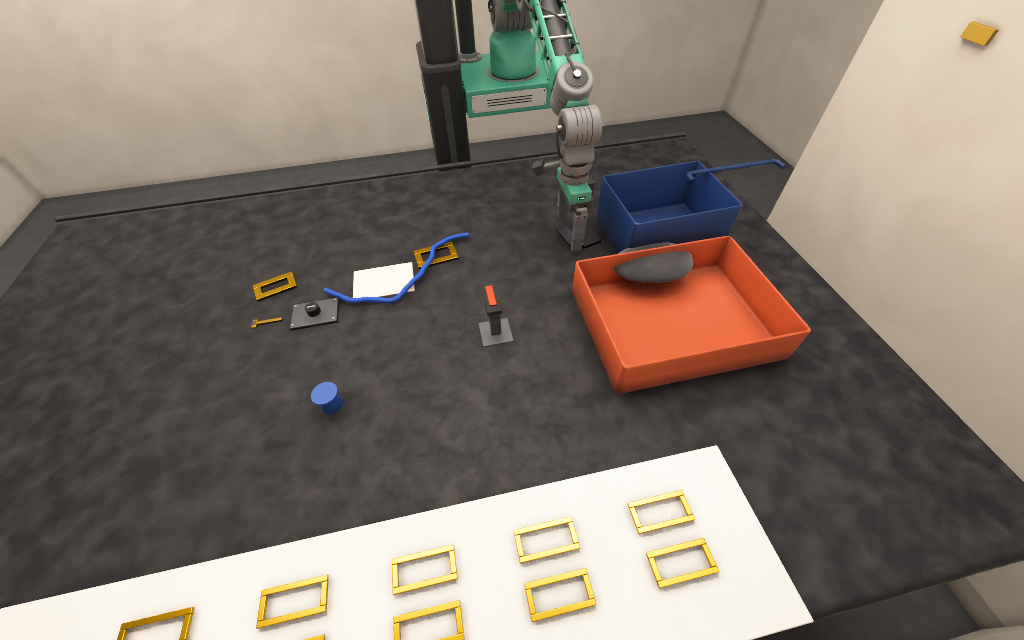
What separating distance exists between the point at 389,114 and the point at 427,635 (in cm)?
279.4

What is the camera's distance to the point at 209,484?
700 mm

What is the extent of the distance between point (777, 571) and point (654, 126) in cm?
303.9

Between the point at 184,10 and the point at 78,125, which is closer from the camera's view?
the point at 184,10

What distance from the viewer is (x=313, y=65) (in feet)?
7.818

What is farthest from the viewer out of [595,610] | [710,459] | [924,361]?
[924,361]

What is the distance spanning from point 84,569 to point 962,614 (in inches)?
78.90

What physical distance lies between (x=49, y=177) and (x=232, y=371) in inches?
115.67

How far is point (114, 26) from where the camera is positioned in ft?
6.847

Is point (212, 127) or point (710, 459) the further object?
point (212, 127)

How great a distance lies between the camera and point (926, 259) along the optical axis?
1.113 m

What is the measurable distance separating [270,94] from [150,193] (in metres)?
1.009

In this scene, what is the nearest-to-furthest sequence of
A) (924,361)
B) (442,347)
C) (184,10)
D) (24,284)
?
(442,347) → (24,284) → (924,361) → (184,10)

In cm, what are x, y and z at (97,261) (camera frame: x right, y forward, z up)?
(-105.1, 107.1, 14.8)

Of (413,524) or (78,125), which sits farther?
(78,125)

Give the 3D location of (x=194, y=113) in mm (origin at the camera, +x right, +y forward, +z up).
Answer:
(-1832, 2437, 1192)

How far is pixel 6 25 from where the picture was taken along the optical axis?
2005 mm

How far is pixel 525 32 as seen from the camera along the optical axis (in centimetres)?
122.7

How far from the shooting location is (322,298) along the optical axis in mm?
967

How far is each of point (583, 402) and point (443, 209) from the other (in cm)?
68.7

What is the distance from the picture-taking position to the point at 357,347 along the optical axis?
0.875 meters

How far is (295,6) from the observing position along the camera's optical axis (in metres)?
2.174

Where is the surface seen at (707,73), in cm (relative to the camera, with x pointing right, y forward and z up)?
(134.1, 289.6, 169.0)
